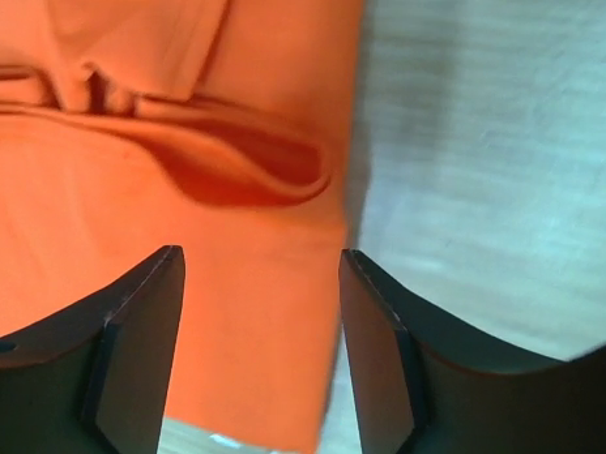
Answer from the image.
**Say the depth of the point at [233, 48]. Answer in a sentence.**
The range from the camera to the point at [233, 48] is 18.7 cm.

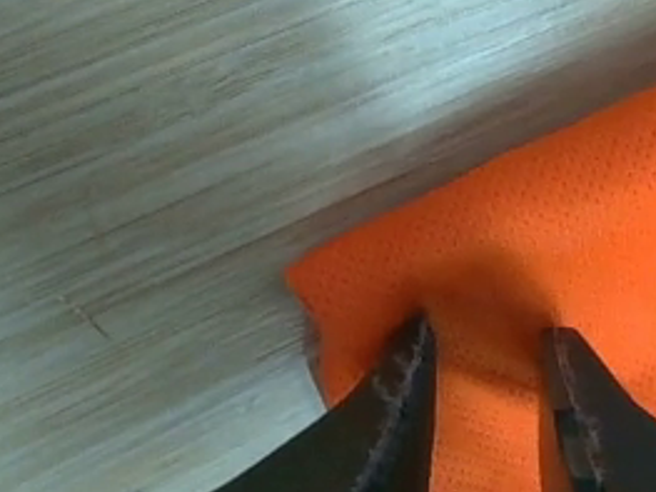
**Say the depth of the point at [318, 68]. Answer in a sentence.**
The range from the camera to the point at [318, 68] is 13.5 cm.

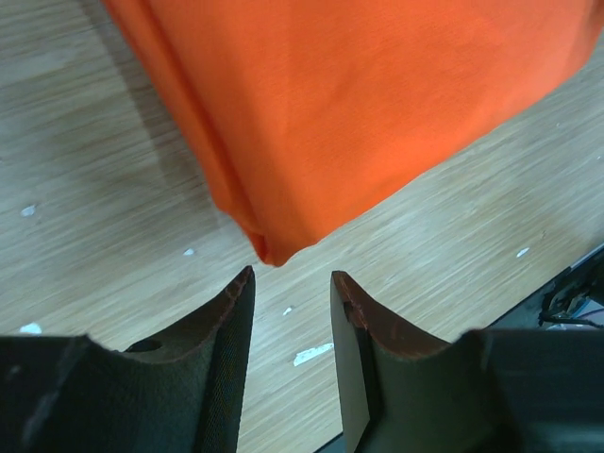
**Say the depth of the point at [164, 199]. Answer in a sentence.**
The range from the camera to the point at [164, 199] is 14.5 cm.

